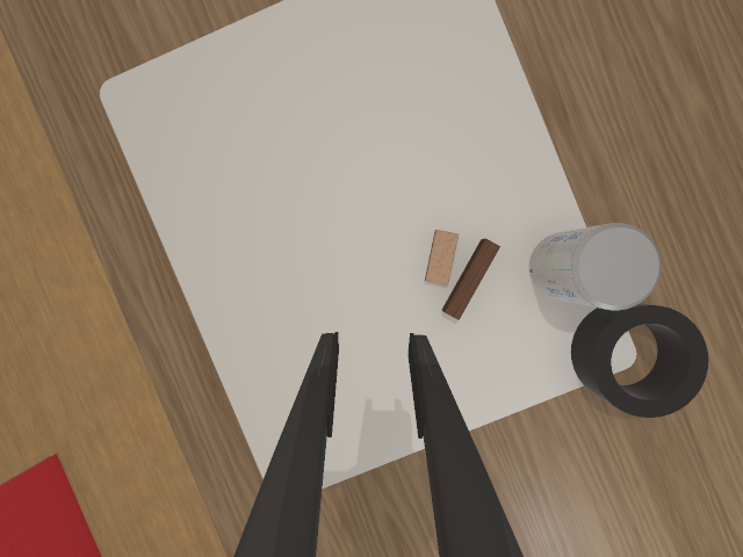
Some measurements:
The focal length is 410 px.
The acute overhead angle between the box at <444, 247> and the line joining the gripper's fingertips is 80 deg.
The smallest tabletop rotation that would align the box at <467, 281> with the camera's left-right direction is 61 deg.
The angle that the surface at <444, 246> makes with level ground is 0 deg.
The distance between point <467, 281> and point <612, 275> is 13.5 centimetres.
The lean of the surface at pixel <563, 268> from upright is 0 deg.
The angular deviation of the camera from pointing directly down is 3 deg.
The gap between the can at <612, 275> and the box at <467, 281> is 3.9 centimetres.
